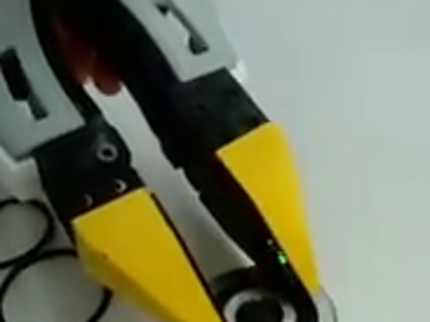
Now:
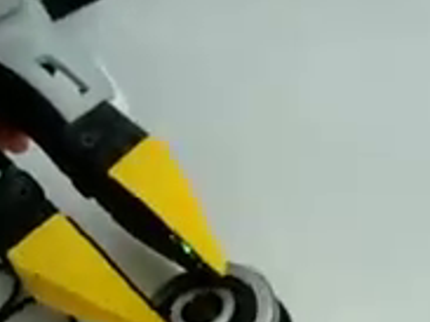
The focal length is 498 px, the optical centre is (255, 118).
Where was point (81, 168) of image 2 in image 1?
[182, 137]
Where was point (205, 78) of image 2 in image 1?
[291, 56]
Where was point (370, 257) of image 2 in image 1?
out of view
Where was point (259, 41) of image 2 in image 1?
[352, 32]
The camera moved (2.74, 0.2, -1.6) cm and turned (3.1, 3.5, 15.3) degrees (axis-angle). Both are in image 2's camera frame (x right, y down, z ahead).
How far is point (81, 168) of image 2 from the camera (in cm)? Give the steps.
Match in image 1: (182, 137)
Lens distortion: too large to triangulate
Depth by eye: about 15.4 cm
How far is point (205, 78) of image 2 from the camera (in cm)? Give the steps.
Match in image 1: (291, 56)
Lens distortion: small
Without the rotation = (291, 56) rotated by (-3.1, -3.5, -15.3) degrees = (247, 80)
Shift in x = 247 - 205 = 42 px
Pixels from centre = 247 - 255 = -8 px
Depth = (focal length * move right - pixels from centre * move ahead) / shift = (498 * 2.74 - (-8) * (-1.6)) / 42 = (1364.52 - 12.8) / 42 = 1351.72 / 42 = 32.2 cm
